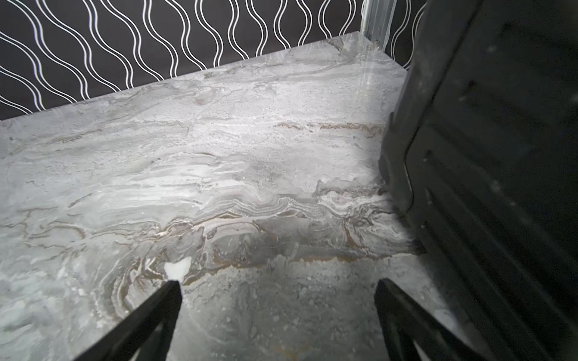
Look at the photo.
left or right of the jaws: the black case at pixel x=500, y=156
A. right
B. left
A
